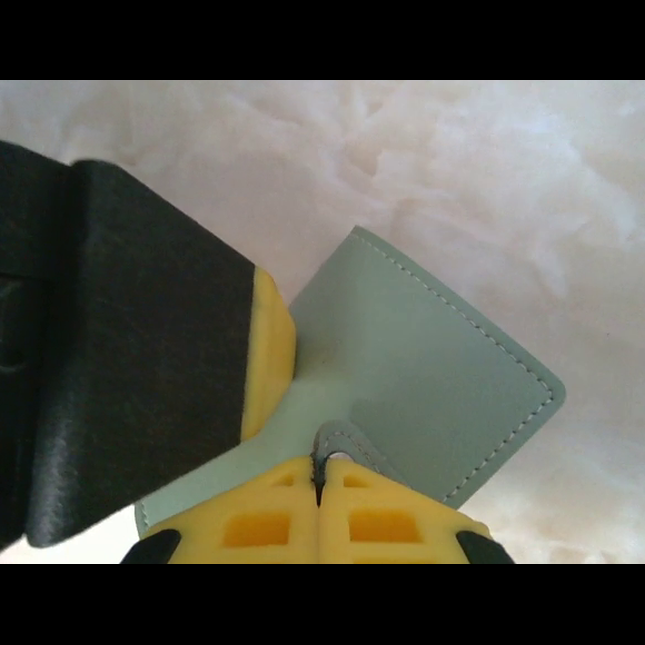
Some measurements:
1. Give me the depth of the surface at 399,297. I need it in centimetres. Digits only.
11.4
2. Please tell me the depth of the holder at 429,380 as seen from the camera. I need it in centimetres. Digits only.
10.4
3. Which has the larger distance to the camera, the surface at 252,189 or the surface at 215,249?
surface at 252,189
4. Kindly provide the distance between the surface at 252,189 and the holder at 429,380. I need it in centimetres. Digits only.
8.9
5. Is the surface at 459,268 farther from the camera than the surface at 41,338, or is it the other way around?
surface at 459,268
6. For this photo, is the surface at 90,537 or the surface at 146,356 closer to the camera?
surface at 146,356
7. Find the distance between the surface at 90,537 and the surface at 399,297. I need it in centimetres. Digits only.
13.8
